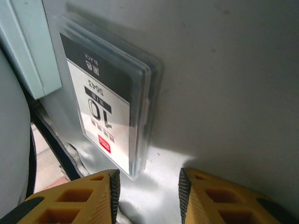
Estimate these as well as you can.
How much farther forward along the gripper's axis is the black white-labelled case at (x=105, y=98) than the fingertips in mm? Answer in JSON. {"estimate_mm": 14}
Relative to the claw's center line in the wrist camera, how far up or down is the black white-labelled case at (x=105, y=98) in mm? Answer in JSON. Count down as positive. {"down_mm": -40}
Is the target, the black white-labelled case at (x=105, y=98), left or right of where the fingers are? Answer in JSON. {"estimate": "left"}
